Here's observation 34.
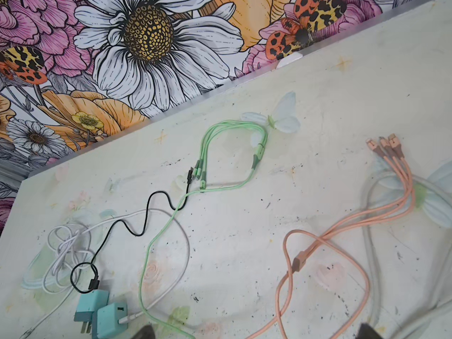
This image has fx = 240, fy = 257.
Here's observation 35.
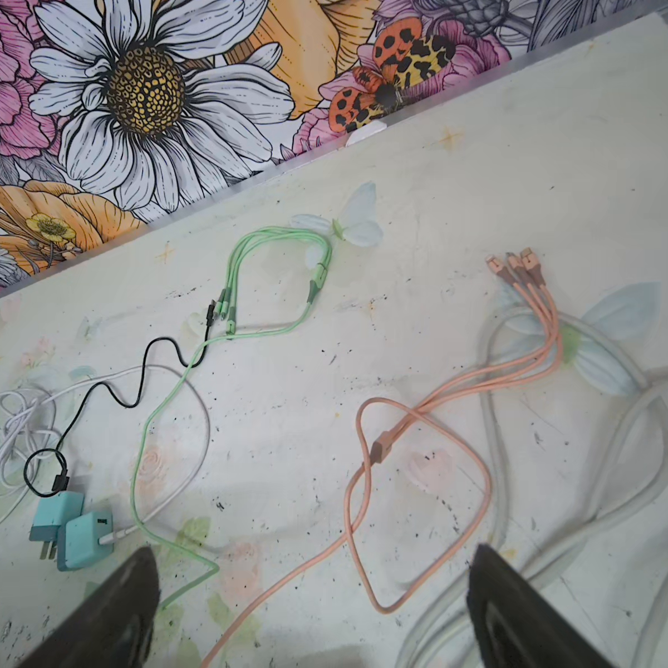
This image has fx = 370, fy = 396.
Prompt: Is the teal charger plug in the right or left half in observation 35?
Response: Left.

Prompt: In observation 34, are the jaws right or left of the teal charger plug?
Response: Right.

